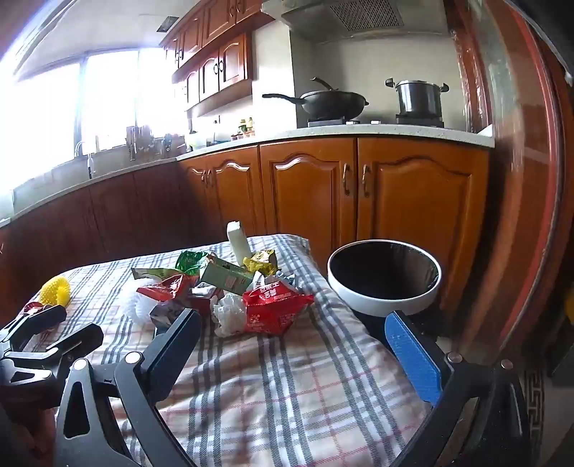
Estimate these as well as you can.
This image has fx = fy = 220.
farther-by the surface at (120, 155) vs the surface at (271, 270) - 978 mm
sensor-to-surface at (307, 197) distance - 875 mm
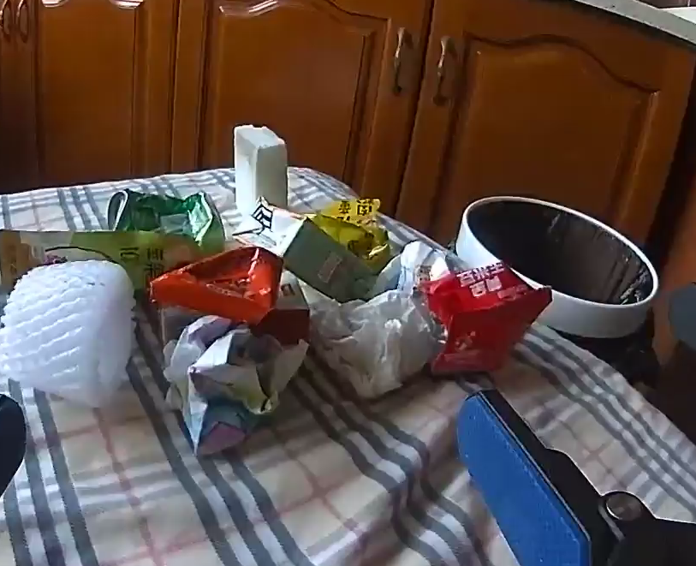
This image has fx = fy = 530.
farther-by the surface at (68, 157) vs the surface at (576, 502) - 980 mm
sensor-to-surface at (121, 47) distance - 901 mm
